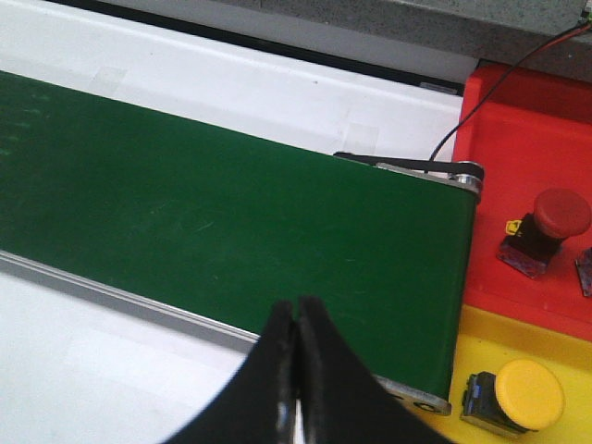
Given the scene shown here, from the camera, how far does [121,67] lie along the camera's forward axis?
49.8 centimetres

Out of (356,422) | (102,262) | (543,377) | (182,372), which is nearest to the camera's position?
(356,422)

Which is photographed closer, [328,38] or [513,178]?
[513,178]

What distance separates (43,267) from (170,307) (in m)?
0.093

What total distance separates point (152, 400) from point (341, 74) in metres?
0.359

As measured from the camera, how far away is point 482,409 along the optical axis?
0.289 metres

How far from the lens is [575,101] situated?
1.408 ft

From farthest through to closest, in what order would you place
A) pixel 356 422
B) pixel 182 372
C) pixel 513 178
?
pixel 513 178 → pixel 182 372 → pixel 356 422

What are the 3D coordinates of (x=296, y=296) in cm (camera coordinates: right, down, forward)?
(0.2, 5.5, 29.6)

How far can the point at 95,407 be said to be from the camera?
32.8 cm

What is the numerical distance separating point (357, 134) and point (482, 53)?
0.430ft

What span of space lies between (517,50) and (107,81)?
40.1cm

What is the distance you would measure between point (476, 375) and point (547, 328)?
2.39 inches

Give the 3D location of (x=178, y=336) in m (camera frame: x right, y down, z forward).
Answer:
(-0.089, 0.096, 0.353)

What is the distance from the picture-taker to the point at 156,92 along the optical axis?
47.9cm

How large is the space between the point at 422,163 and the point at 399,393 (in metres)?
0.171

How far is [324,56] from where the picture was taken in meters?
0.499

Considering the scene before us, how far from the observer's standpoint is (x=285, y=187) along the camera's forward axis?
33.7 cm

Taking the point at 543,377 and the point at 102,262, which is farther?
the point at 102,262

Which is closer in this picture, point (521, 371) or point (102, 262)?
point (521, 371)

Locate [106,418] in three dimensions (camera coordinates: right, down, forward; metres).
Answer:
(-0.131, 0.146, 0.325)

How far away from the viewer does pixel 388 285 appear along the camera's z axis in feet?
0.981

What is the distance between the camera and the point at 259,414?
0.067 metres
